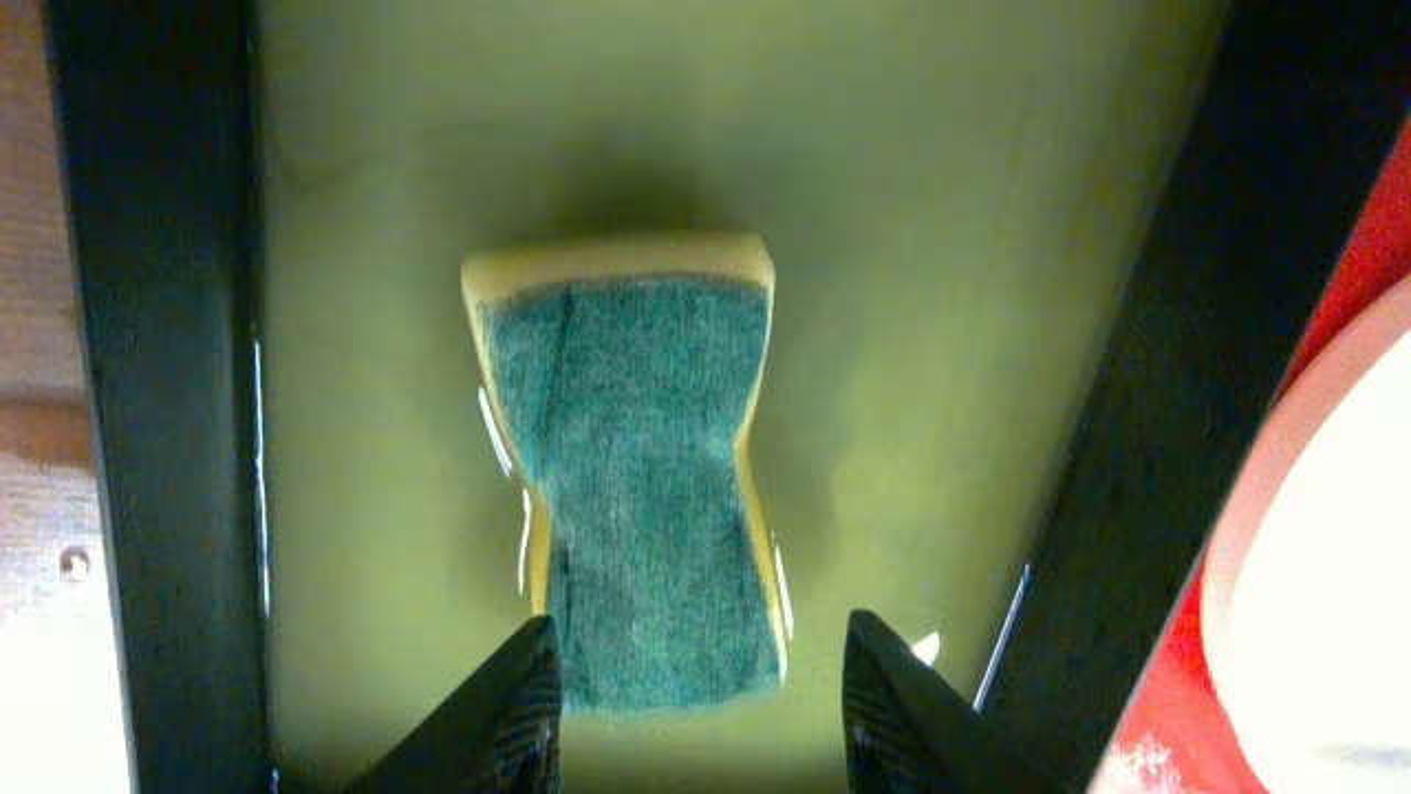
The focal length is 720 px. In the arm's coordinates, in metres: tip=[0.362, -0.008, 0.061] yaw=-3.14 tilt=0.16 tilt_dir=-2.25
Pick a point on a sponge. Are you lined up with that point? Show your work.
Sponge: at (620, 323)
Going straight down, the gripper lands at: (682, 518)
Gap right in the image ~ -0.010 m
Gap up in the image ~ 0.037 m
Image right, in the arm's axes = (cos(yaw), sin(yaw)) = (cos(-3.14), sin(-3.14)) = (-1.000, -0.002)
Image up, in the arm's axes = (-sin(yaw), cos(yaw)) = (0.002, -1.000)
Move = gap right * image right + gap up * image up = -0.010 * (-1.000, -0.002) + 0.037 * (0.002, -1.000) = (0.010, -0.037) m
New position = tip + move = (0.362, -0.008) + (0.010, -0.037) = (0.372, -0.045) m
Distance to move = sqrt(0.010**2 + (-0.037)**2) = 0.038 m
Lined up (within 0.02 m)? 0.038 >= 0.02, so no
